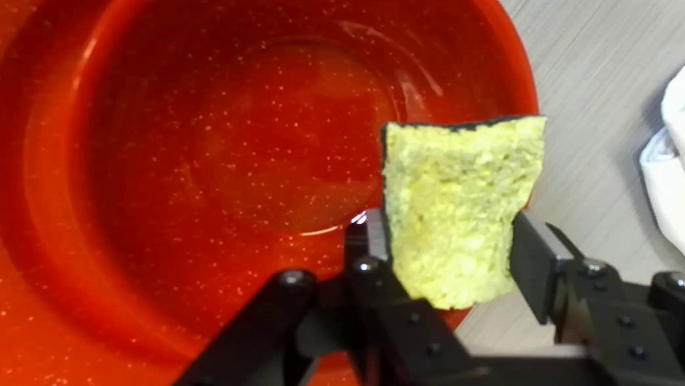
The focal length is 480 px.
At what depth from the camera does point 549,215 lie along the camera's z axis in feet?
0.848

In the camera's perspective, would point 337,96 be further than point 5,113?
Yes

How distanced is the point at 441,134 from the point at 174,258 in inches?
4.85

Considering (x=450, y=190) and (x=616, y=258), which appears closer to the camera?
(x=450, y=190)

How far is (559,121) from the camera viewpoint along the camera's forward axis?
0.240 m

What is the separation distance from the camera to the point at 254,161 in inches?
8.47

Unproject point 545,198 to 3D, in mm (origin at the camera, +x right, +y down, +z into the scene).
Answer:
(108, 3, 254)

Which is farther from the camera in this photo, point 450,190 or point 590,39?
point 590,39

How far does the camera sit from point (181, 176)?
0.680ft

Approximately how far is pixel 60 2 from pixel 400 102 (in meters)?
0.134

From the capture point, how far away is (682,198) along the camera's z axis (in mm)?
243

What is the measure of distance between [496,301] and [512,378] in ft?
0.629

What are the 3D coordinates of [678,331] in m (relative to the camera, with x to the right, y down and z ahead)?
(0.080, 0.033, 0.113)

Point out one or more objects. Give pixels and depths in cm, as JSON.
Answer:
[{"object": "sponge", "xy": [462, 205], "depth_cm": 15.4}]

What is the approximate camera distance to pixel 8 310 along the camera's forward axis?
195 mm

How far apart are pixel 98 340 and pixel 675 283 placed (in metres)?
0.210

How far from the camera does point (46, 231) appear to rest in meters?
0.194

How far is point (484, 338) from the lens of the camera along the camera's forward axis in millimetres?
279
